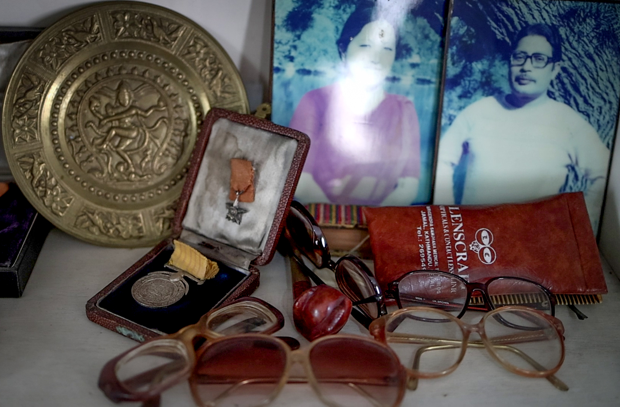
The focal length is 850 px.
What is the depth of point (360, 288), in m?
0.57
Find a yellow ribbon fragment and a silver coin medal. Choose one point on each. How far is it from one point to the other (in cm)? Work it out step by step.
Yellow ribbon fragment: pixel (192, 261), depth ≈ 58.3 cm
Silver coin medal: pixel (161, 288), depth ≈ 57.3 cm
Gap in the image plane ≈ 2.6 cm
Depth gap = 58.3 - 57.3 = 1.0 cm
Total distance = √(gap in the image plane² + depth gap²) = √(2.6² + 1.0²) = 2.8 cm
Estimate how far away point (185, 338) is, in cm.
51.0
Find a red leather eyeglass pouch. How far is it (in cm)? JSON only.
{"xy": [493, 244], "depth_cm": 59.1}
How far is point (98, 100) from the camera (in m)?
0.62
